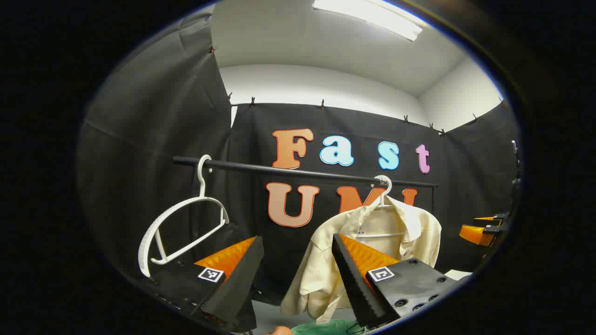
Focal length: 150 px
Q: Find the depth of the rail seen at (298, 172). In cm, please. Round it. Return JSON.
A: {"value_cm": 31}
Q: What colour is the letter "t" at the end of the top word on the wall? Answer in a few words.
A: Pink or light purple
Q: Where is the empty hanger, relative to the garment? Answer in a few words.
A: To the left of it
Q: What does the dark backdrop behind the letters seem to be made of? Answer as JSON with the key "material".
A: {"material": "fabric"}
